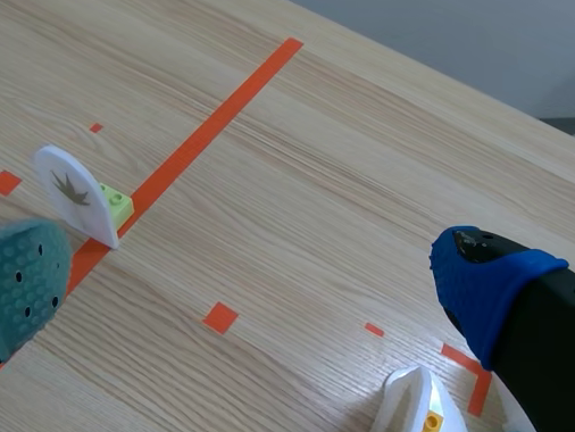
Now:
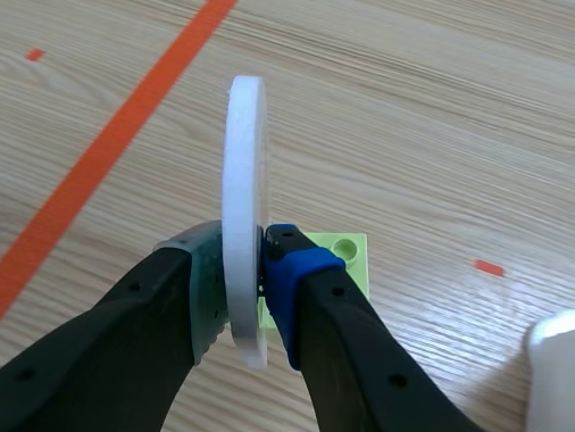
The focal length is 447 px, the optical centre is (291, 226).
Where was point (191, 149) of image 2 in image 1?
[192, 216]
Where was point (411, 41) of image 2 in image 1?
[364, 156]
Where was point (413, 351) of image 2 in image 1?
[310, 376]
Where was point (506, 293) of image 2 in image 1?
[381, 348]
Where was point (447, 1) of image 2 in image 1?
[398, 128]
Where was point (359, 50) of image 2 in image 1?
[324, 158]
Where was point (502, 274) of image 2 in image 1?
[382, 335]
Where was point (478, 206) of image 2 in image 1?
[379, 286]
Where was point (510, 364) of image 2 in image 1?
[372, 395]
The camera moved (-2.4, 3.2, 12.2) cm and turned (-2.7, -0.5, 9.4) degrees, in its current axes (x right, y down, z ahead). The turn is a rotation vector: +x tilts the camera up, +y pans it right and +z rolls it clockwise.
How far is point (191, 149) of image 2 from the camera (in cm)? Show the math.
Match in image 1: (192, 216)
Lens distortion: small
Corrected for the turn = (192, 216) rotated by (2.7, 0.5, -9.4) degrees = (194, 211)
Disparity in y = 211 - 149 = 62 px
Pixels from centre = 211 - 226 = -15 px
Depth = (focal length * move down - pixels from centre * move ahead) / disparity = (447 * 3.2 - (-15) * 12.2) / 62 = (1430.4 - (-183)) / 62 = 1613.4 / 62 = 26.0 cm
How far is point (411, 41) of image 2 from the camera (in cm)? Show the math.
Match in image 1: (364, 156)
Lens distortion: small
Corrected for the turn = (364, 156) rotated by (2.7, 0.5, -9.4) degrees = (354, 123)
Disparity in y = 123 - 41 = 82 px
Pixels from centre = 123 - 226 = -103 px
Depth = (focal length * move down - pixels from centre * move ahead) / disparity = (447 * 3.2 - (-103) * 12.2) / 82 = (1430.4 - (-1256.6)) / 82 = 2687 / 82 = 32.8 cm
